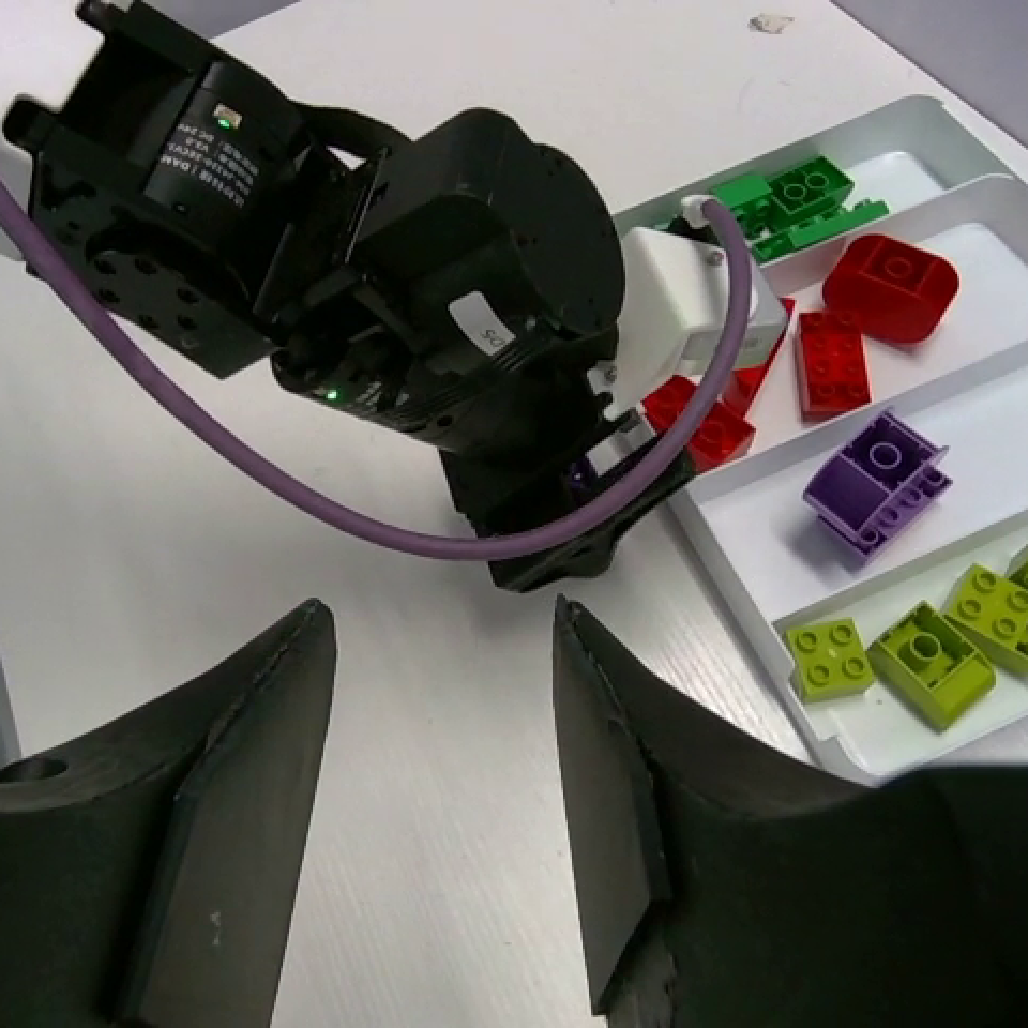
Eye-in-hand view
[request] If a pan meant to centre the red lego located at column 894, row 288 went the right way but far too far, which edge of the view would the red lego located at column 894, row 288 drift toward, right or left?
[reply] left
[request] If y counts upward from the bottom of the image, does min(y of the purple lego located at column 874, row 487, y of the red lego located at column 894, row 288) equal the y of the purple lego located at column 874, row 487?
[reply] yes
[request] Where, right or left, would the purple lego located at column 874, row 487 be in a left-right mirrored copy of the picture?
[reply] left
